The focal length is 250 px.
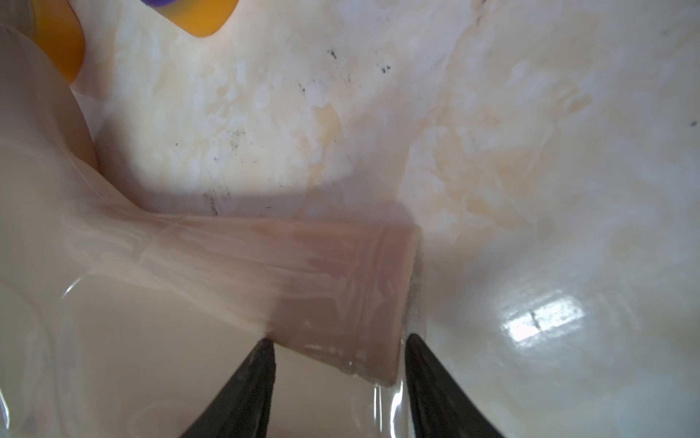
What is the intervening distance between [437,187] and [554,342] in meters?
0.071

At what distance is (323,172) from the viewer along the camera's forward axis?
0.132m

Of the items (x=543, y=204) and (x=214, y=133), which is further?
(x=214, y=133)

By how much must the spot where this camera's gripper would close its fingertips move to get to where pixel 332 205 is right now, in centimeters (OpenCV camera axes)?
(-0.5, -5.3, 3.5)

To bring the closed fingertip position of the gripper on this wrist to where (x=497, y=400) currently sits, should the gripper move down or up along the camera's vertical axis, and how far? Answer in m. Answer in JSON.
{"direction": "down", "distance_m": 0.023}

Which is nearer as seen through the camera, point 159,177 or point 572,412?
point 572,412

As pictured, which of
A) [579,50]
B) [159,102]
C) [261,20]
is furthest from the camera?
[159,102]

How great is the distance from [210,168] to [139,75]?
0.100m

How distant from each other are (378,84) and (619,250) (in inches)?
4.47

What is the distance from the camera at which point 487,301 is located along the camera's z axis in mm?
104

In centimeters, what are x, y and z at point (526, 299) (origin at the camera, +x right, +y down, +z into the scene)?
(7.5, 3.4, 9.9)

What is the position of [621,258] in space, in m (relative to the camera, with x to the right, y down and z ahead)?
(0.101, 0.016, 0.088)

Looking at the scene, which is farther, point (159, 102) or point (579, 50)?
point (159, 102)

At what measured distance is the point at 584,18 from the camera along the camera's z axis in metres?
0.092

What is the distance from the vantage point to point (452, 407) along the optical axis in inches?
2.41

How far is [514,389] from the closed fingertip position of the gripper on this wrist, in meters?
0.073

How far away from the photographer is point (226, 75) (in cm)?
15.6

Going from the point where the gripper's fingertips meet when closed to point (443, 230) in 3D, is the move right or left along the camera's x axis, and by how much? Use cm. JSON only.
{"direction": "right", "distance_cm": 4.5}

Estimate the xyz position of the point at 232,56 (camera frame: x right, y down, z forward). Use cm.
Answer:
(-6.8, -9.0, 15.4)

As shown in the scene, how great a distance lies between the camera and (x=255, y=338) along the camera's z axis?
0.098 meters

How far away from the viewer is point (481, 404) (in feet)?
0.341

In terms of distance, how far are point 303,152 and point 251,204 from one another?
0.045 metres

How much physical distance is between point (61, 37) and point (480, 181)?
0.319 meters

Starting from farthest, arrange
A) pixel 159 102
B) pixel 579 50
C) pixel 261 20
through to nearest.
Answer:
1. pixel 159 102
2. pixel 261 20
3. pixel 579 50

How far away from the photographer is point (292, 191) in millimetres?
139

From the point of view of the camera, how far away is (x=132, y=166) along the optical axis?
0.622 feet

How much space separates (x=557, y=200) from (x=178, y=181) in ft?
0.699
